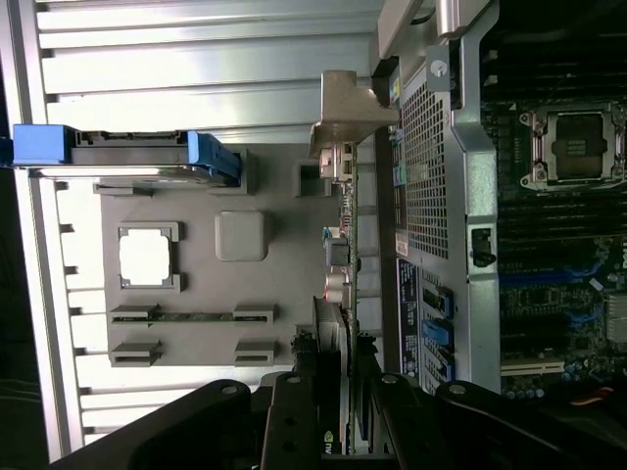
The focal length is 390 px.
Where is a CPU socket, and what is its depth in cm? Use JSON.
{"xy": [578, 141], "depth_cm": 34.0}
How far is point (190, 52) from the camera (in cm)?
34.9
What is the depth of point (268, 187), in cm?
35.4
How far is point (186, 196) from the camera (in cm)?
35.3
